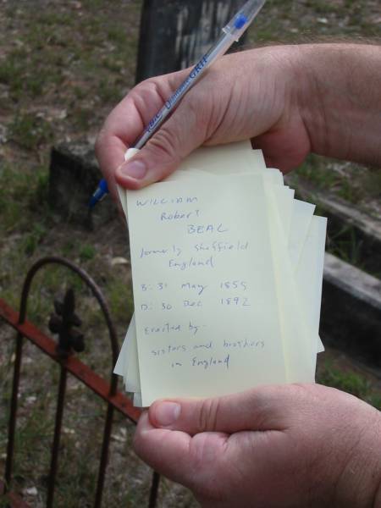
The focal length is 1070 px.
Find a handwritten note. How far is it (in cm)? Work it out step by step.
Position in the image: (219, 280)
Edge pixels: (207, 394), (237, 143)
Size in pixels = √((237 − 207)² + (394 − 143)²) = 253 px
Real size ≈ 13.0 cm
Distance from the camera = focal length × real size / size in pixels = 1070 × 13.0 / 253 = 55.0 cm
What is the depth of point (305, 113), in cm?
65.5
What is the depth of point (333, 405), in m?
0.532
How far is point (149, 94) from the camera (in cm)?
63.7
